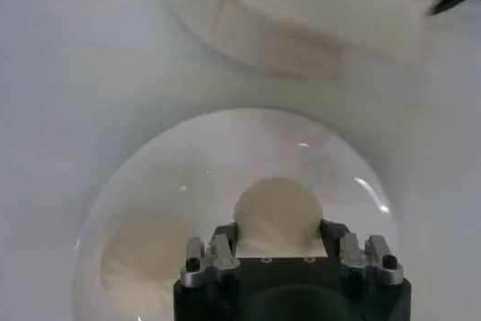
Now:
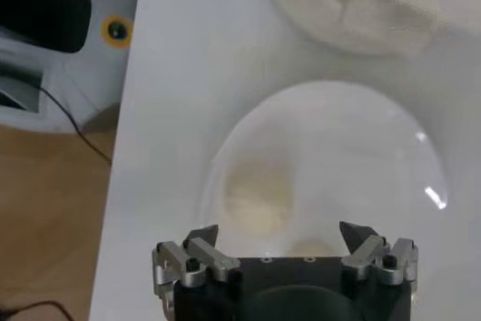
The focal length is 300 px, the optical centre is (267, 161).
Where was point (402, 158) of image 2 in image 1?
[340, 201]
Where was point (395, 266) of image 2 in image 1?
on the gripper
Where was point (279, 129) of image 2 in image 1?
[176, 175]
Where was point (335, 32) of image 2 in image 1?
[248, 47]
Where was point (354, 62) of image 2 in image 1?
[277, 83]
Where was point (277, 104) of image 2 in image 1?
[167, 144]
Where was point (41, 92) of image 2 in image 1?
out of view
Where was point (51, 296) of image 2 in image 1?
out of view
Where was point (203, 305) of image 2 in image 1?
on the gripper
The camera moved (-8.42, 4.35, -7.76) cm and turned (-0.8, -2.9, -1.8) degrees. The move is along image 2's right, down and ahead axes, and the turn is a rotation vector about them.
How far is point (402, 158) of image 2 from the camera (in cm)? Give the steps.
Match in image 1: (340, 201)
Lens distortion: small
Corrected for the turn = (340, 201) rotated by (0.8, 2.9, 1.8) degrees = (355, 200)
Disparity in x = 355 - 402 = -47 px
Pixels from centre = 355 - 267 = 88 px
Depth = (focal length × move right - pixels from centre × move ahead) / disparity = (300 × (-8.42) - 88 × (-7.76)) / (-47) = (-2526 - (-682.88)) / (-47) = -1843.12 / (-47) = 39.2 cm
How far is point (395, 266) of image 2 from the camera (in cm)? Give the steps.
Match in image 1: it moves with the camera, so can't triangulate
Estimated depth ≈ 15.2 cm
